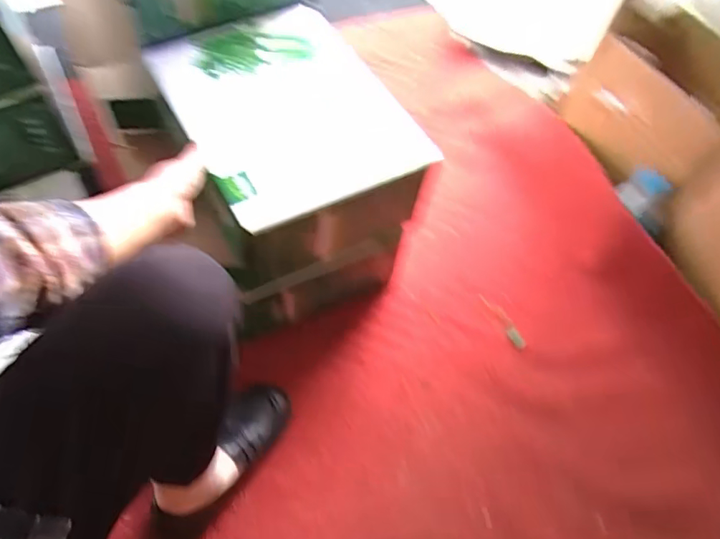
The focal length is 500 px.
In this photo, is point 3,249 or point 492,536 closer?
point 3,249

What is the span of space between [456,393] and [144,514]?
483 mm

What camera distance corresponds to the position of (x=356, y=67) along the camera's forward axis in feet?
2.448

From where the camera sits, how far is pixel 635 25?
0.880 metres

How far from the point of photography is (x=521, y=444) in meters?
0.738

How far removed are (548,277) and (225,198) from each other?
0.572 meters

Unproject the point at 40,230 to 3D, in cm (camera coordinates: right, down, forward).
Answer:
(-25.6, -3.1, 38.2)

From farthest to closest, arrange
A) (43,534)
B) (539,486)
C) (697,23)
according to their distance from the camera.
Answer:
(697,23)
(539,486)
(43,534)

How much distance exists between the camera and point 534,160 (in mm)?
997

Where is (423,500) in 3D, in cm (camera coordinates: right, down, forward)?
(8.6, 32.0, 68.5)

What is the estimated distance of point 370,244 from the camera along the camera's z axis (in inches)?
30.88

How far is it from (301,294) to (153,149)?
370mm

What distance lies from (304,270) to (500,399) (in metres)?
0.357

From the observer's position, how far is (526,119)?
3.403 feet

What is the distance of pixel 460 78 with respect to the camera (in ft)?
4.167

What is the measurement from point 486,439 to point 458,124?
25.03 inches

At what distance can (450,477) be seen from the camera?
2.303 ft

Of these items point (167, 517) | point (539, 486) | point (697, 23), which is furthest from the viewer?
point (697, 23)

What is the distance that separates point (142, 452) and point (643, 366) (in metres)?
0.734

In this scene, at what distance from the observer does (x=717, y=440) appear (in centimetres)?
74.5

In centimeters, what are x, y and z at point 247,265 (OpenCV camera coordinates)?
(-14.5, -0.4, 63.3)

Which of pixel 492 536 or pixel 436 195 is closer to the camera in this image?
pixel 492 536

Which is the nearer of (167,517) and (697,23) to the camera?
(167,517)
